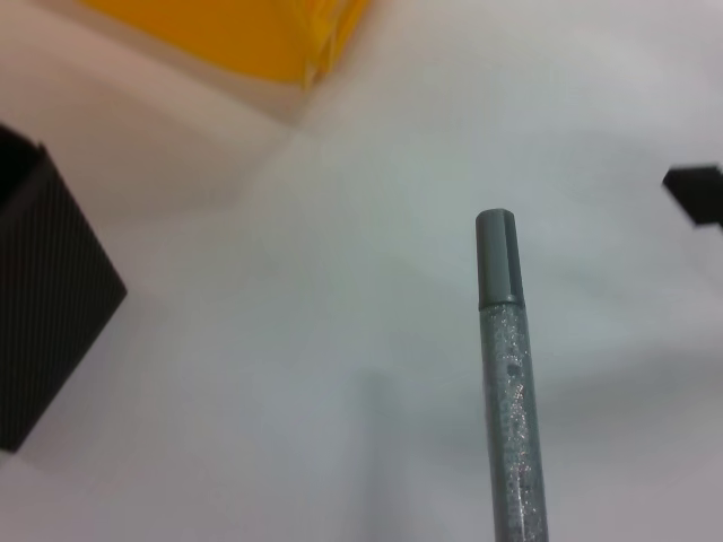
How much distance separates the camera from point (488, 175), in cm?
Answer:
Somewhere near 30.4 cm.
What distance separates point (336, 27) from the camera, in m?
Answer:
That's 0.253 m.
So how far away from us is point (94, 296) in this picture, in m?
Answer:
That's 0.234 m.
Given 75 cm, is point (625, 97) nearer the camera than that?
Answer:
Yes.
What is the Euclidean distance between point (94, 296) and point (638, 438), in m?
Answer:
They're about 0.209 m apart.
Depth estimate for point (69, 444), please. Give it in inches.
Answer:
Depth: 9.6 in.
